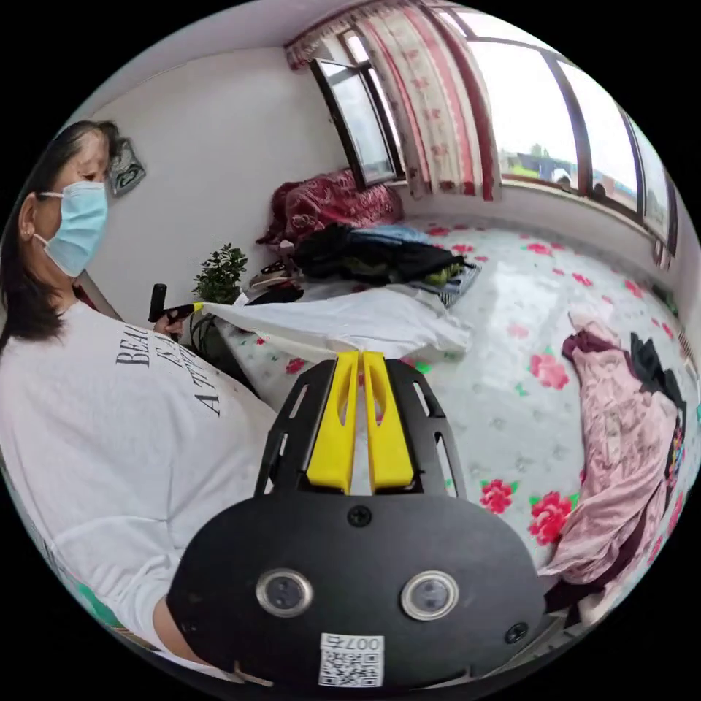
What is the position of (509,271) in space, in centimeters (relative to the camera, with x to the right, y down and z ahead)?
(76.2, -41.9, 76.4)

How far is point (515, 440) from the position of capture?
0.366 meters

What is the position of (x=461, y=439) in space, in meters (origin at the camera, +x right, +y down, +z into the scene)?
(0.255, 0.190, 0.416)

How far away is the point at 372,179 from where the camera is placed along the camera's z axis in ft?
4.581

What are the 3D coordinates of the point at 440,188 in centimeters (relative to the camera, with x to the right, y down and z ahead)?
(70.8, -134.9, 120.5)

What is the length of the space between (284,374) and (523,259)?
4.337 ft

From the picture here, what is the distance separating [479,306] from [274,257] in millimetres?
1599

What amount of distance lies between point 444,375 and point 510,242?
1160 millimetres

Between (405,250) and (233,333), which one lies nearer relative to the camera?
(405,250)

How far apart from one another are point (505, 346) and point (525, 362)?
0.272 ft

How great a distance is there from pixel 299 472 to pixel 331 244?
1.141m

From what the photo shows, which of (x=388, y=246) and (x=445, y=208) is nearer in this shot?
(x=388, y=246)

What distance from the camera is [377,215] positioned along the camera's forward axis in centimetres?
149.8

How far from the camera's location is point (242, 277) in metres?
1.451

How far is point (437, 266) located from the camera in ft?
2.120

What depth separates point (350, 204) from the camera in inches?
54.15

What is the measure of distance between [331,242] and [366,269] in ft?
0.841

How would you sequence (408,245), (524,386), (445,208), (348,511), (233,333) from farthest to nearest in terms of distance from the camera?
(445,208) > (233,333) > (408,245) > (524,386) > (348,511)

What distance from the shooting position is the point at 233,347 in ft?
3.248

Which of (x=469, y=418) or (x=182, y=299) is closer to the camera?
(x=469, y=418)

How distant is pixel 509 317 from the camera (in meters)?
0.601

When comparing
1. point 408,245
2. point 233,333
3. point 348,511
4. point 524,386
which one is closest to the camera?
point 348,511

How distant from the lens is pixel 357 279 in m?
1.061
